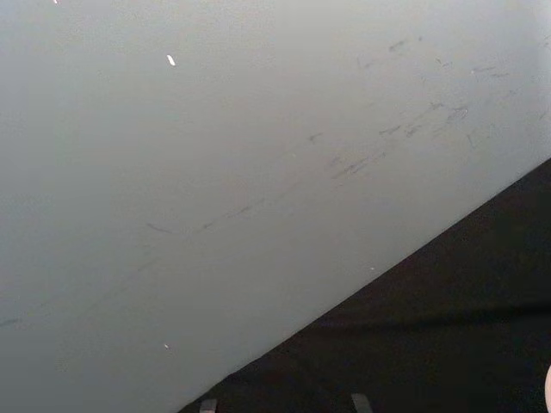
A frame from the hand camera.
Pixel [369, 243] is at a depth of 19.2 in.
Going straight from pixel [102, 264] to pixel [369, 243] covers 13.6 in.
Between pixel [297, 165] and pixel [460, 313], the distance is 9.8 in.
